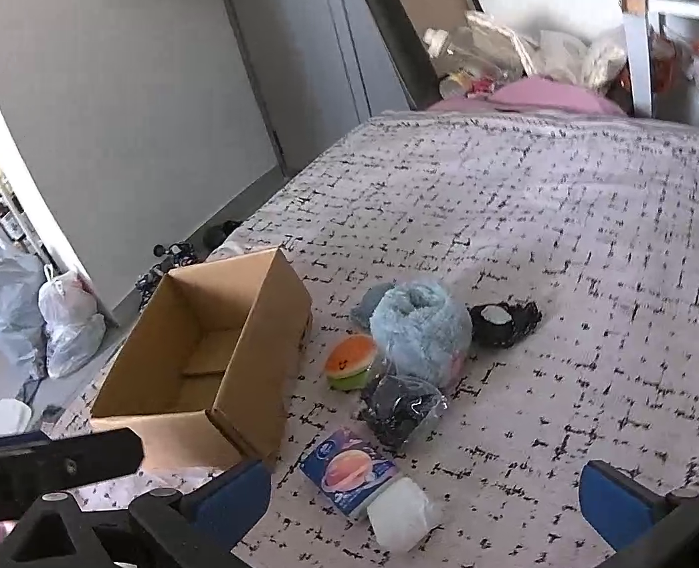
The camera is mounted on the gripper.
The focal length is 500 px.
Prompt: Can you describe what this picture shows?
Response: Gripper jaws reach over a bed with a pale, dark-flecked cover, where an open box sits beside a small pile of mixed items, with a grey wall and plastic bags in the background.

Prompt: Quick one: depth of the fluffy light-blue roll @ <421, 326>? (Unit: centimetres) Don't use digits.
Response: Thirty-eight centimetres

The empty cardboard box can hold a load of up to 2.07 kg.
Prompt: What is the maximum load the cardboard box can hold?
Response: The cardboard box can hold up to 2.07 kg.

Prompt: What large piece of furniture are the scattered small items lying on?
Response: A bed with a patterned cover

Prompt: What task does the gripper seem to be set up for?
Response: Probably packing items into a box

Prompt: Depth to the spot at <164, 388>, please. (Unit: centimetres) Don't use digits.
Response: Forty-nine centimetres

